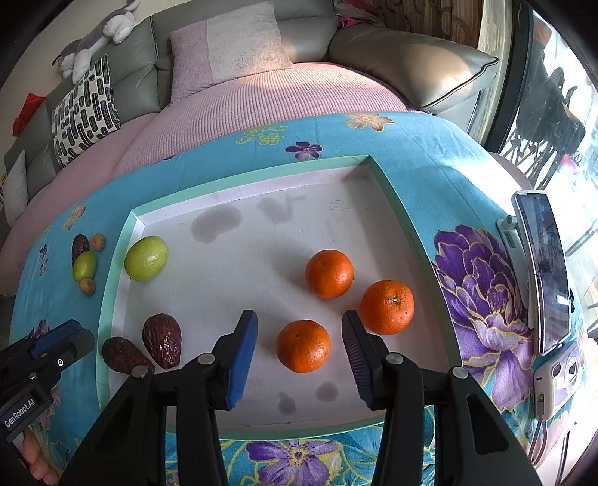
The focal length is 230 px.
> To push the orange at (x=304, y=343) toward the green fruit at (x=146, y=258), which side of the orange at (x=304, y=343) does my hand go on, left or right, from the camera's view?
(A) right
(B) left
A
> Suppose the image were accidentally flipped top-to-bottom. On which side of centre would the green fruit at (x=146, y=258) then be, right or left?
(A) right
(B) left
B
